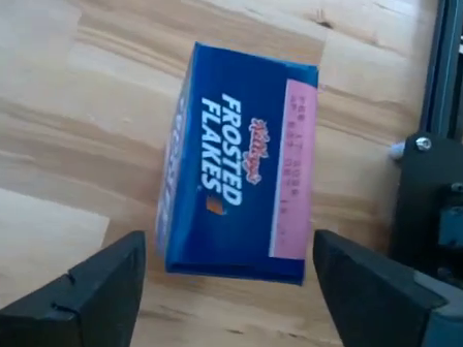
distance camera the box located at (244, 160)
roughly 10.2 centimetres
